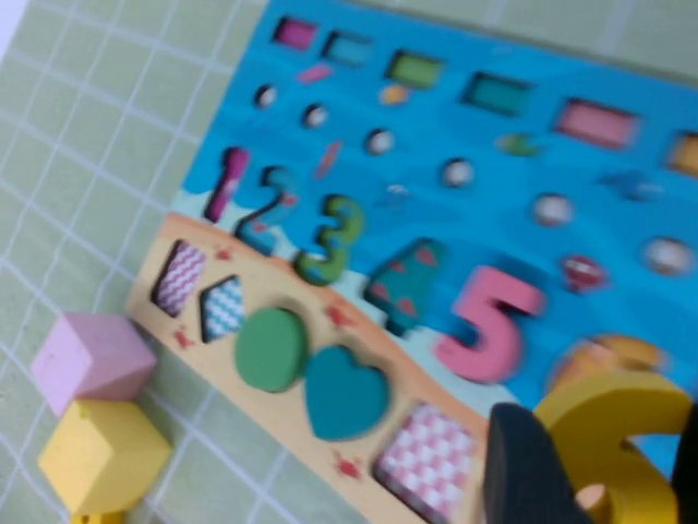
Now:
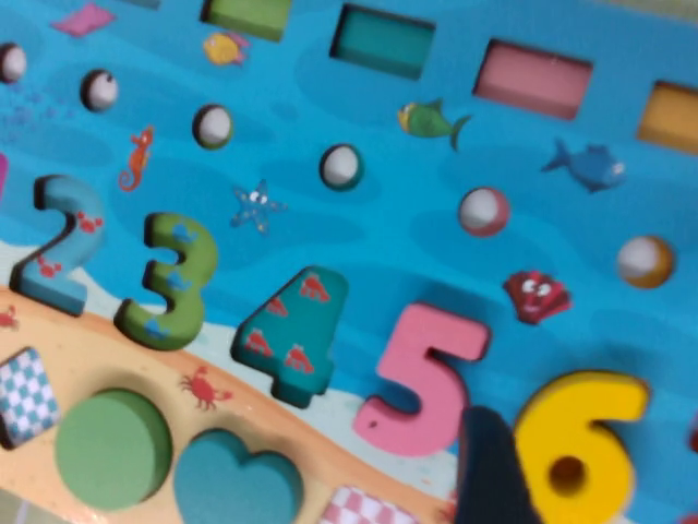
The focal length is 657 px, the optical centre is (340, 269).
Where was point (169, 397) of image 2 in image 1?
[314, 320]
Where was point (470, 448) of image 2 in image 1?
on the gripper
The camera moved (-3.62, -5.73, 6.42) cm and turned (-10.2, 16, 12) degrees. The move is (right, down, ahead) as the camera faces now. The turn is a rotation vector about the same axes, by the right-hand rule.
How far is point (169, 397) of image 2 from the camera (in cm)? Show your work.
Match in image 1: (314, 320)
Lens distortion: small
With the camera's turn undone = (314, 320) rotated by (10.2, -16, -12) degrees = (123, 227)
Shift in y = 227 - 397 = -170 px
Pixels from centre = 227 - 269 = -42 px
Depth = (focal length * move down - pixels from centre * move ahead) / shift = (657 * (-5.73) - (-42) * 6.42) / (-170) = (-3764.61 - (-269.64)) / (-170) = -3494.97 / (-170) = 20.6 cm
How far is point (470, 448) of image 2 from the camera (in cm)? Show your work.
Match in image 1: it moves with the camera, so can't triangulate
Estimated depth ~ 9.6 cm
